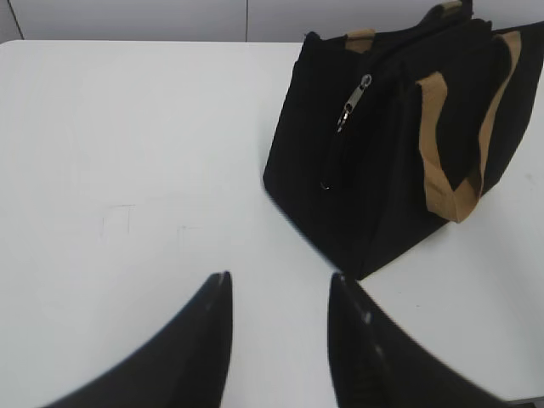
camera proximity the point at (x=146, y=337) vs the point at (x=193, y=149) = point at (x=146, y=337)
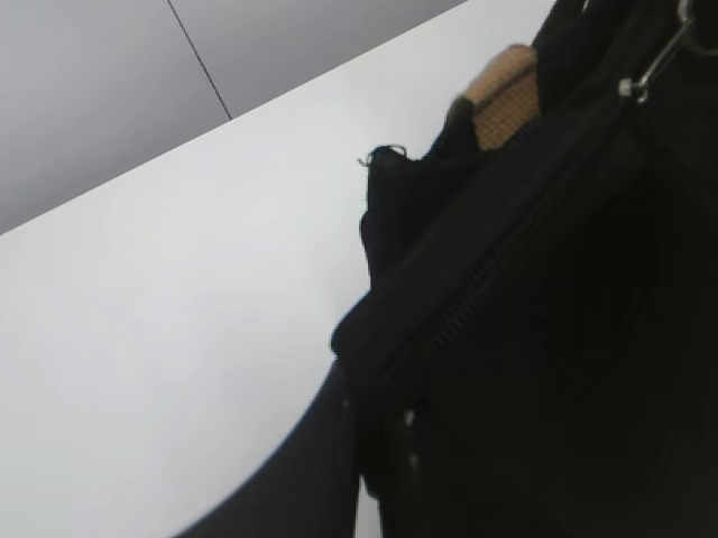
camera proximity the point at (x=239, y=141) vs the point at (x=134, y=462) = point at (x=134, y=462)
